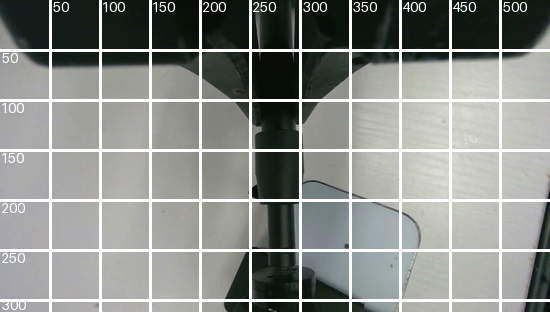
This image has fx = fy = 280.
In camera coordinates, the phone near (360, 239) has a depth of 15.0 centimeters.
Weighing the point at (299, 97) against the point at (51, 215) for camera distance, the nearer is the point at (299, 97).
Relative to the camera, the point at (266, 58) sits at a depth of 11.8 centimeters.
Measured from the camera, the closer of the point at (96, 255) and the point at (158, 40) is the point at (158, 40).
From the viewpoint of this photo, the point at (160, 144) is 20.8 centimeters away.
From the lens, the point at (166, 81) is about 21.1 centimeters away.
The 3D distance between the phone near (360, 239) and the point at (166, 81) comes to 17.5 centimeters.
